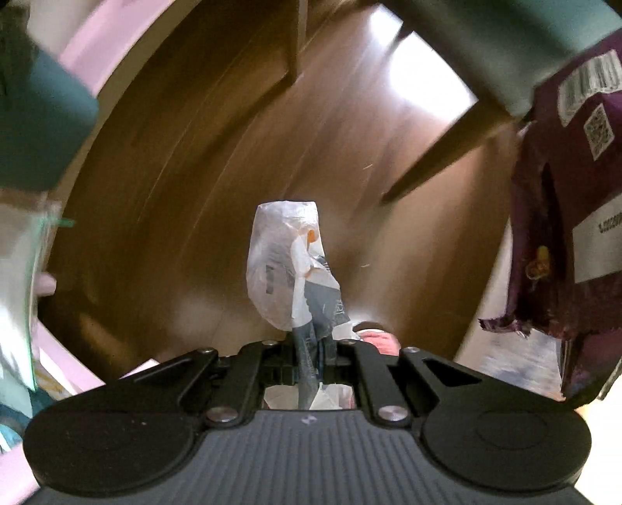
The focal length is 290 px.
What is the depth value of the brown wooden plank floor seen at (x=187, y=187)? Give it in meters. Digits only. Answer: 0.540
Please report the distance between the lens and point (x=79, y=319). Give it in meters. Digits only. Answer: 0.526
What's the camera's distance to point (x=178, y=69)? Give it in meters. Digits only. Answer: 0.537
closer one? point (x=366, y=257) / point (x=321, y=414) Answer: point (x=321, y=414)
Tell me the distance from the viewpoint to point (x=187, y=323). Give it in meters. Digits only. Answer: 0.540
Distance of point (x=213, y=250) from camera < 0.4 m? Answer: no
Camera distance of point (x=436, y=133)? Give it in meters. Digits only. Answer: 0.561
Straight-line distance, the brown wooden plank floor seen at (x=187, y=187) to point (x=79, y=319)? Give it in meters. Digits only. Answer: 0.421
